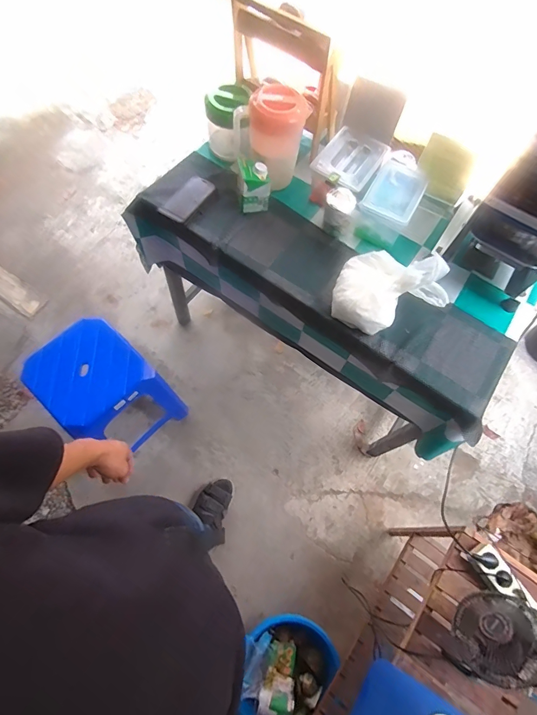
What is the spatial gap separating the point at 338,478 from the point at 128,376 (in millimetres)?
836

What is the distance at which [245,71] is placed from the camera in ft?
3.298

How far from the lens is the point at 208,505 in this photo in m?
1.280

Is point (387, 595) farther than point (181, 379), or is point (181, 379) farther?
point (181, 379)

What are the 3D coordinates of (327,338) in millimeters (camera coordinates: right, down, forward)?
(149, -47, 973)

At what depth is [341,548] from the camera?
131.8cm

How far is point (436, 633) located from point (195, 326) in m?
1.252

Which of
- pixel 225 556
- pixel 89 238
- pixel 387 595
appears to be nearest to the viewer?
pixel 387 595

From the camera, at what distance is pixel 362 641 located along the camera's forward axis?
1.051 meters

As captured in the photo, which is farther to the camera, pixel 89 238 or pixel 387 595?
pixel 89 238

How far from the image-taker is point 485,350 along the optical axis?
90.2cm

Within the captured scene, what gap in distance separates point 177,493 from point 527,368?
1512 millimetres

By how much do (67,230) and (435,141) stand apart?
147.9 centimetres

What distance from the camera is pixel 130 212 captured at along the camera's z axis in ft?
3.345

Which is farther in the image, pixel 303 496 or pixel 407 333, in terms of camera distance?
pixel 303 496

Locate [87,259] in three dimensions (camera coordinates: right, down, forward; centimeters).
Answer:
(-78.4, -42.3, 166.5)

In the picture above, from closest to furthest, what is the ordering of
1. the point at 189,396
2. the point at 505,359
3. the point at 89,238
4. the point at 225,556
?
the point at 505,359 < the point at 225,556 < the point at 189,396 < the point at 89,238

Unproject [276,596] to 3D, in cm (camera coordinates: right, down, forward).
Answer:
(2.8, 79.1, 126.9)

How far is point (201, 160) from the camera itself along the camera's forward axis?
106.8 centimetres

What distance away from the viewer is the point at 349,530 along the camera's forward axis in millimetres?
1337

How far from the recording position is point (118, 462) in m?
0.647

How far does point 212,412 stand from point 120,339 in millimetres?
498

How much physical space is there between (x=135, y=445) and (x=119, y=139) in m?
1.491
